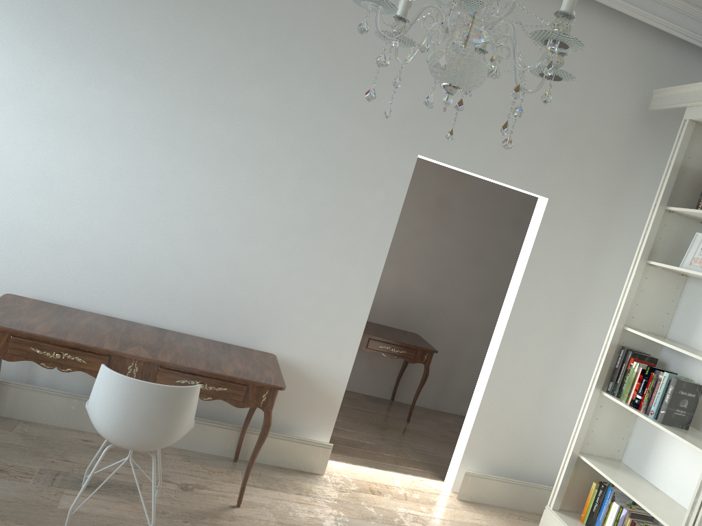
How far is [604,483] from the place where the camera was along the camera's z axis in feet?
11.7

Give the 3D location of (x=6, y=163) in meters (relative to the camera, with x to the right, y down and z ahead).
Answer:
(-1.76, -0.51, 3.11)

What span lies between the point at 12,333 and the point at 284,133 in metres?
1.68

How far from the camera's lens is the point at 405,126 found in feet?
11.6

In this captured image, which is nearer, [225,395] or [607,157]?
[225,395]

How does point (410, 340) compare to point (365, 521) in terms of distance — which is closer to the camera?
point (365, 521)

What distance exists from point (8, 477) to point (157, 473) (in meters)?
0.68

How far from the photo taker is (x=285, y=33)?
3306mm

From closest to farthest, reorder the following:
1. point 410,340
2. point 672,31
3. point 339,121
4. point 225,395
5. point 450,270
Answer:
point 225,395 → point 339,121 → point 672,31 → point 410,340 → point 450,270

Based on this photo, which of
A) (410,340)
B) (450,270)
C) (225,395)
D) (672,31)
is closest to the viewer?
(225,395)

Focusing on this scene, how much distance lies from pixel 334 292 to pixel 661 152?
2.31m

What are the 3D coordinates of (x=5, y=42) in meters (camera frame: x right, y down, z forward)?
(-1.72, -1.10, 3.02)

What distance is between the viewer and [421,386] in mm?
5035

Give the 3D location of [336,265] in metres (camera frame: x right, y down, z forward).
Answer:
(-0.08, 0.01, 3.58)

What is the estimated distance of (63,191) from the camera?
3.19m

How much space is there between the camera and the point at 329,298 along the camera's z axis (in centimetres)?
360

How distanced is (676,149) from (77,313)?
11.2 ft

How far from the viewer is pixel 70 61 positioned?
3.10 m

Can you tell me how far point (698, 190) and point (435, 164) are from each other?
87.1 inches

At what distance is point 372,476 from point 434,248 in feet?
7.36

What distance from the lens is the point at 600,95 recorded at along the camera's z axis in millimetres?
3774

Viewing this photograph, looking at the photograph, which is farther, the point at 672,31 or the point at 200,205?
the point at 672,31

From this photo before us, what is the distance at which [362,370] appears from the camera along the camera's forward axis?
5468 millimetres
